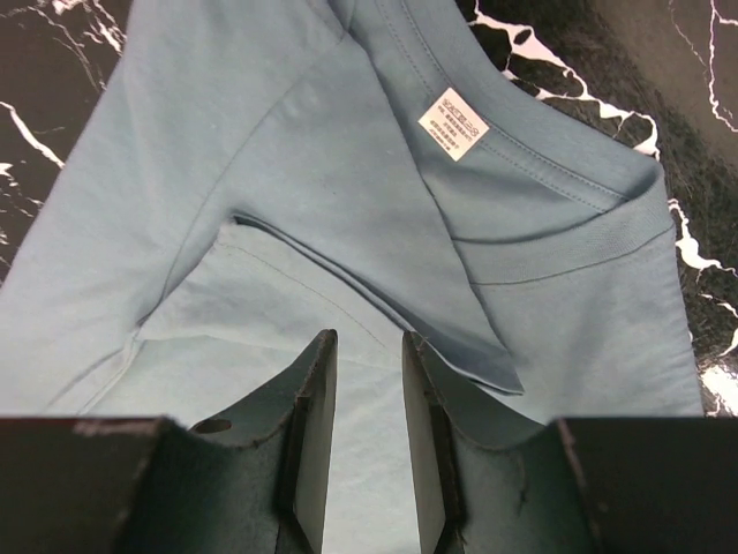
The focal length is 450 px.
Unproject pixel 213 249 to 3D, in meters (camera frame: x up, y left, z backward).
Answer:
(0.018, 0.091, -0.256)

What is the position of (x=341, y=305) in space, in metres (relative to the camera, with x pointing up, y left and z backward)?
(-0.013, 0.018, -0.262)

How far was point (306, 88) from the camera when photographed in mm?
216

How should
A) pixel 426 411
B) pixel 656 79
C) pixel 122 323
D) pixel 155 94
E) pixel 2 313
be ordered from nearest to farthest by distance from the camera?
pixel 426 411 < pixel 656 79 < pixel 155 94 < pixel 122 323 < pixel 2 313

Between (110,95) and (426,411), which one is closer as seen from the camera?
(426,411)

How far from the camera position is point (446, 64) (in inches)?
7.75

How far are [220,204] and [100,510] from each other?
23.9 centimetres

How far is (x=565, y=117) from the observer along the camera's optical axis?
0.634ft

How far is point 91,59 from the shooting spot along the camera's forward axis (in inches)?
9.38

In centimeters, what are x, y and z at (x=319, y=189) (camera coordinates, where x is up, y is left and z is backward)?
(4.8, 2.8, -23.6)

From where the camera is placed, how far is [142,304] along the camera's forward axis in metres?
0.299

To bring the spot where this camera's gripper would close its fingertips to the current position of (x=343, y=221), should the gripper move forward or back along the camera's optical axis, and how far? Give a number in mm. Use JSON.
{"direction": "forward", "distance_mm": 91}

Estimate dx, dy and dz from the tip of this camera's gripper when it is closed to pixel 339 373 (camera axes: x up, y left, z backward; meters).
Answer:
(-0.038, 0.020, -0.136)

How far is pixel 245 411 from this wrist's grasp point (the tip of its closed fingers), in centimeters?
7.1

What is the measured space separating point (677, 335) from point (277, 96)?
22.9 cm

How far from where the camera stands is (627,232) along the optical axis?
202 mm

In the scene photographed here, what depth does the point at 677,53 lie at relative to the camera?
176mm

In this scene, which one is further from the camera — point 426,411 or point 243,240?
point 243,240

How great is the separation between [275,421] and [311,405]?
0.012m

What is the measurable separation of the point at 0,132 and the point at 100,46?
99 mm

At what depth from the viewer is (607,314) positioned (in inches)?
8.86

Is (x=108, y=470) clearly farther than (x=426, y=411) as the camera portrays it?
No

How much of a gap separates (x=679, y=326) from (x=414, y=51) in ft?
0.593

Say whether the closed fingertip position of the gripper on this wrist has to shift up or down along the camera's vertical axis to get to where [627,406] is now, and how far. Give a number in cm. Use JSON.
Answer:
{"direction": "down", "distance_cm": 4.9}

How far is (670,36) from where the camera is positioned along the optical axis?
0.174 meters

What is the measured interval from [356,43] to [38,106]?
0.195 m

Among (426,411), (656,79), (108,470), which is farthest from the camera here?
(656,79)
